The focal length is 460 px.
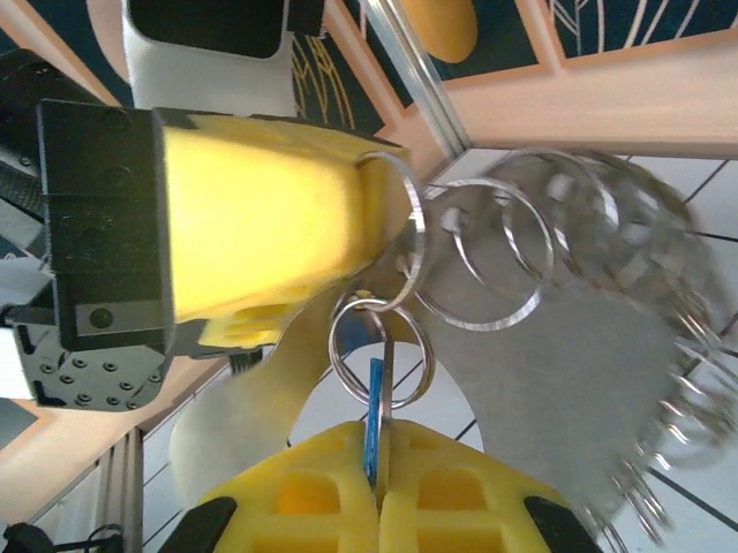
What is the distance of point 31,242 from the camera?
0.661 ft

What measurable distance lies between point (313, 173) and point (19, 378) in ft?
0.737

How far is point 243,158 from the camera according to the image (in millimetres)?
71

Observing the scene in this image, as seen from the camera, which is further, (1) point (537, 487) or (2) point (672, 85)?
(2) point (672, 85)

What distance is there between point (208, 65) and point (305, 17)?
1.44 inches

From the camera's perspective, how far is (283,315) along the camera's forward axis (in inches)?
3.69

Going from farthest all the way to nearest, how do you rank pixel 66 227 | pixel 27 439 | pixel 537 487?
pixel 27 439, pixel 66 227, pixel 537 487

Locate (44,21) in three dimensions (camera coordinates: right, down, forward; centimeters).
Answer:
(-39.3, -31.5, 54.8)

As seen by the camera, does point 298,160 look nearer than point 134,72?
Yes

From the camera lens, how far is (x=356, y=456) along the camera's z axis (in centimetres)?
7.6

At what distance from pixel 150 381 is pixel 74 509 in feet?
1.948

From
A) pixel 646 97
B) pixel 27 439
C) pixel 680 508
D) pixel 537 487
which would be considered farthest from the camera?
pixel 27 439

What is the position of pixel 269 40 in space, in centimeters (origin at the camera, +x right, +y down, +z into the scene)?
(-2.9, -7.1, 13.3)

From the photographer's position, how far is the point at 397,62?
0.739 meters

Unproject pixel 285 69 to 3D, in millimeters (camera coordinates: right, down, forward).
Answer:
(-26, -65, 139)

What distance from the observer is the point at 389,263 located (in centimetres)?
7.4

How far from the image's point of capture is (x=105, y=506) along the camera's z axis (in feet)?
1.971

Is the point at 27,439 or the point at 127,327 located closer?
the point at 127,327

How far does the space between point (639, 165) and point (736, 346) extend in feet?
0.833

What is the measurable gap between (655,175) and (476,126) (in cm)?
34.7

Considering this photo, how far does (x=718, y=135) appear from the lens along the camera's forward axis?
0.450 m

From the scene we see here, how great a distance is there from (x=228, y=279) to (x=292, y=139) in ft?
0.090

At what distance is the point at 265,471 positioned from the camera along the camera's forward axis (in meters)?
0.071
